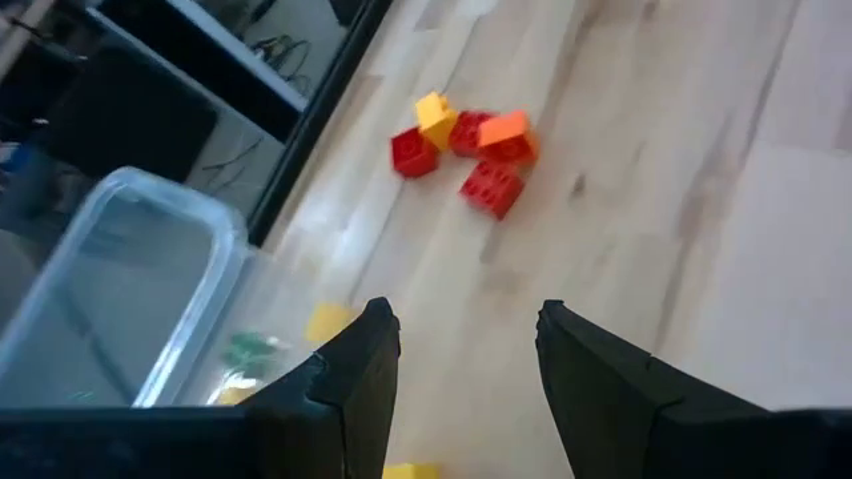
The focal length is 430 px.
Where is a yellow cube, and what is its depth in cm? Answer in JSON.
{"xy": [435, 115], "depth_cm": 32.7}
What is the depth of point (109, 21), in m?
0.906
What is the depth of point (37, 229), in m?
2.335
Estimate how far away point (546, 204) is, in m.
0.288
